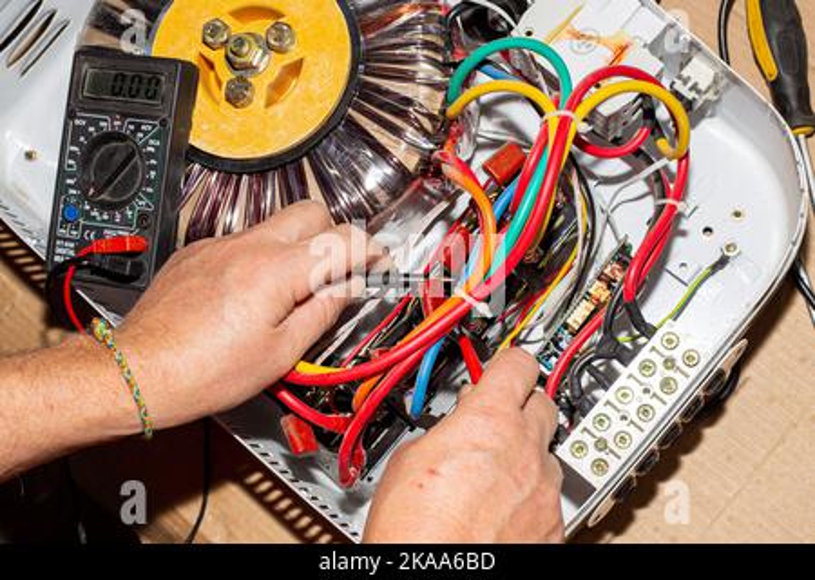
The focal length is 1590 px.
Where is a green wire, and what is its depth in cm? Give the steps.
Pixel: (544, 162)
Edge pixels: (502, 263), (513, 37)
Size in the image = sqrt((513 - 502)^2 + (263 - 37)^2) = 226 px
Real size ≈ 11.2 cm
Distance = focal length * real size / size in the image = 1590 * 11.2 / 226 = 78.8 cm
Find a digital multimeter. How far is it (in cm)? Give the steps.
Pixel: (122, 165)
Edge pixels: (102, 305), (136, 57)
Size in the image = sqrt((136 - 102)^2 + (305 - 57)^2) = 250 px
Real size ≈ 12.4 cm
Distance = focal length * real size / size in the image = 1590 * 12.4 / 250 = 78.9 cm
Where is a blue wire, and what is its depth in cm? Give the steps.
Pixel: (439, 345)
Edge pixels: (412, 415), (515, 180)
Size in the image = sqrt((515 - 412)^2 + (415 - 180)^2) = 257 px
Real size ≈ 12.7 cm
Distance = focal length * real size / size in the image = 1590 * 12.7 / 257 = 78.6 cm
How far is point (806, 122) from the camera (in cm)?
87.2
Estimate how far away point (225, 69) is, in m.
0.790
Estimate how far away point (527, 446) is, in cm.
74.2
